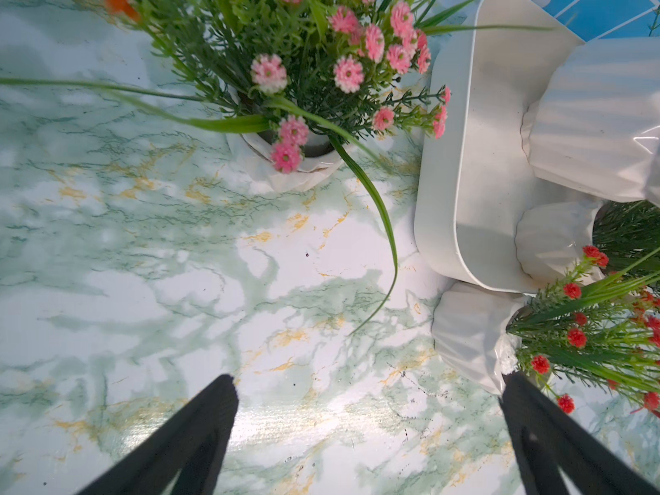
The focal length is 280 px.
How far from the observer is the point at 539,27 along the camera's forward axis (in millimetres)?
239

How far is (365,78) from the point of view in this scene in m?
0.109

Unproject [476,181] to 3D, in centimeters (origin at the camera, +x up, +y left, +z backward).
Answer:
(7.2, -17.1, -30.0)

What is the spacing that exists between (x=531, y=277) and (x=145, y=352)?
15.60 inches

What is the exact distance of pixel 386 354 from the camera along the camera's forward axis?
0.272m

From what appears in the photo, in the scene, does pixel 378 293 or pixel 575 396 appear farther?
pixel 575 396

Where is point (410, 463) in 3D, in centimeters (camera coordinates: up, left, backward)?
(-20.3, -8.3, -28.0)

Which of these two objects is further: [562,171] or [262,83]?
[562,171]

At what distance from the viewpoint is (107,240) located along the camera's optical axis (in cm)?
21.1

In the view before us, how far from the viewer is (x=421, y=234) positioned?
248mm

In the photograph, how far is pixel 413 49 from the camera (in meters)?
0.108

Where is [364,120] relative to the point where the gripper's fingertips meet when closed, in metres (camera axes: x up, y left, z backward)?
(0.107, -0.006, -0.042)

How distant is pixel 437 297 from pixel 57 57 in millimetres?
351

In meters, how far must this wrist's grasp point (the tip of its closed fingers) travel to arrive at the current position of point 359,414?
0.195

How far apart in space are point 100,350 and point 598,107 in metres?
0.377

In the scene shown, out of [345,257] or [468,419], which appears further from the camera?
[468,419]

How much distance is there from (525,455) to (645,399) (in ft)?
0.516

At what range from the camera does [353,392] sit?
26.3 cm

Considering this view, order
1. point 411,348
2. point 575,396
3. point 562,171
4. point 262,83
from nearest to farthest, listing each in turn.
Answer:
1. point 262,83
2. point 562,171
3. point 411,348
4. point 575,396

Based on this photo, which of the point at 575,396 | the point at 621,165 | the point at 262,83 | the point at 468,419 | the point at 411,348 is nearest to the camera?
the point at 262,83

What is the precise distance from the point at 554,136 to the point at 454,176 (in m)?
0.085

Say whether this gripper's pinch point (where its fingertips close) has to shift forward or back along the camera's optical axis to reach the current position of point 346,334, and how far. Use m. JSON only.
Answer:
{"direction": "forward", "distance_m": 0.163}

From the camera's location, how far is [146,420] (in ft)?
0.718

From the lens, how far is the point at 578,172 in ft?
0.616

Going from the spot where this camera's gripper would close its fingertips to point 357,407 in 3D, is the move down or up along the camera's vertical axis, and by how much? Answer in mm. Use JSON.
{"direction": "down", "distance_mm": 94}

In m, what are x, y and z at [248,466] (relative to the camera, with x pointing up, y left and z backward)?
(-0.162, 0.062, -0.238)

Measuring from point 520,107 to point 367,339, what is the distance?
12.93 inches
